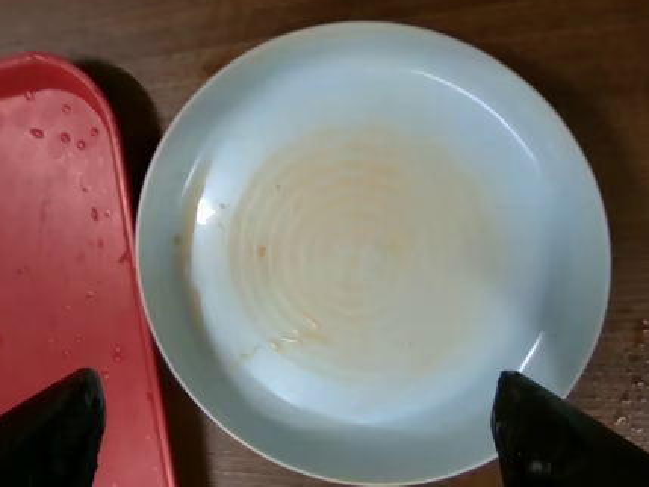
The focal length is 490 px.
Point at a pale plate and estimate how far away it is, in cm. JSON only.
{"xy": [374, 232], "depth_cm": 21.3}
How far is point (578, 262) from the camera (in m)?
0.18
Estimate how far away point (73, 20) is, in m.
0.24
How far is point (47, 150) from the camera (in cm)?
25.0
